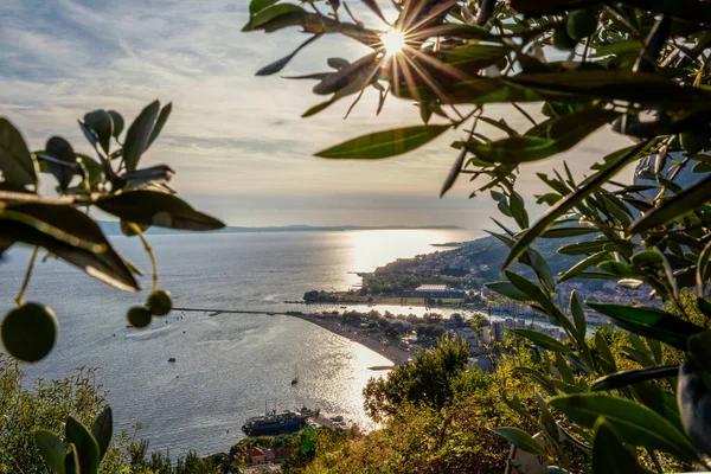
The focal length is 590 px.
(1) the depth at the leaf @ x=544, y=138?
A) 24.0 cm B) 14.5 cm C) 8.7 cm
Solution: A)
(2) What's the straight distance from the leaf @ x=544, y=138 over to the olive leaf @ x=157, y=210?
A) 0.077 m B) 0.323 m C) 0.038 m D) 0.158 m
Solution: D)
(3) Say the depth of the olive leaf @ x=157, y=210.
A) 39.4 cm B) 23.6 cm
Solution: B)
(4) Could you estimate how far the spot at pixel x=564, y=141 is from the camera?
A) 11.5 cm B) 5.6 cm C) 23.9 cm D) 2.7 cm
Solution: C)
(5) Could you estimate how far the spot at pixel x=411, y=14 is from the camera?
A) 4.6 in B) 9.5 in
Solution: B)
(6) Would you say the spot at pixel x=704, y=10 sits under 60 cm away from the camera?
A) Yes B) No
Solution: A)
